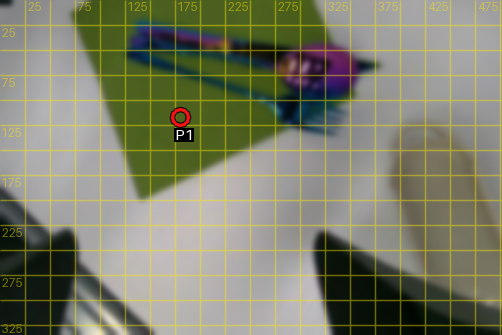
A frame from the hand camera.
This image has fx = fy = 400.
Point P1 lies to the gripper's left.
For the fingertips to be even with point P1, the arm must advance 19 cm.
